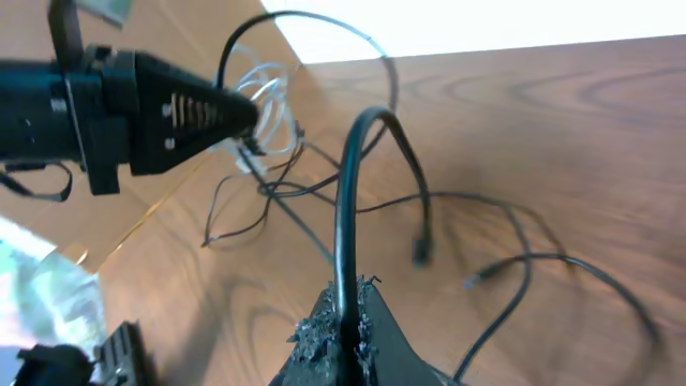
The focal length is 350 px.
Is the spot at (679,169) in front of the spot at (208,139), as seen from the camera?
A: Yes
B: No
B

Is the spot at (460,341) in front of the spot at (367,238), as seen from the camera?
A: No
B: Yes
B

Is the spot at (113,158) in front of the spot at (199,17), as seen from the camera?
A: Yes
B: No
A

how far between the spot at (460,341) and the spot at (679,169)
A: 41.3 cm
B: 25.0 cm
B

Could you tell me how far apart the spot at (367,238) and the spot at (113,158) really are?
A: 49.6 cm
B: 32.0 cm
C: 20.6 cm
D: 13.3 cm
B

Distance from the spot at (547,229) to the spot at (208,139)?
A: 16.0 cm
B: 31.6 cm
C: 8.1 cm
B

What's the depth of the spot at (547,229) in this frame?
A: 33.6 cm
B: 66.8 cm
C: 16.9 cm
A

